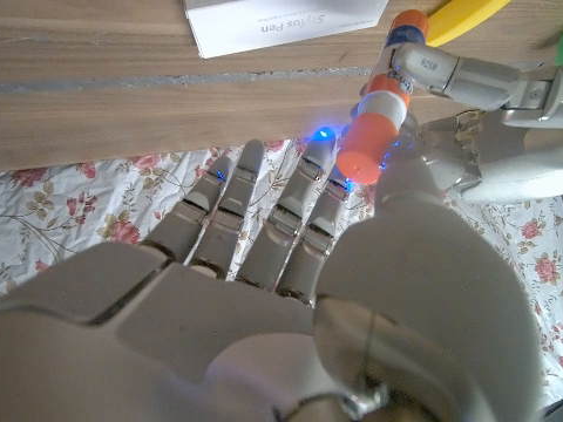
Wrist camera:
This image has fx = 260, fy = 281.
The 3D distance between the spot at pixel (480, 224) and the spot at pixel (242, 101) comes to 734 mm.
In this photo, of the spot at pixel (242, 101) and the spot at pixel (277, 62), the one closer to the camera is the spot at pixel (277, 62).
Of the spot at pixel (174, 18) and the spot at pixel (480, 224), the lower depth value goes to the spot at pixel (174, 18).
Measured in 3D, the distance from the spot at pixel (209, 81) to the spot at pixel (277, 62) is 91 mm.
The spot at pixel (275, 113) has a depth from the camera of 483 mm.
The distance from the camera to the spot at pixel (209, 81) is 346 mm.
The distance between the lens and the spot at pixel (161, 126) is 434 mm.
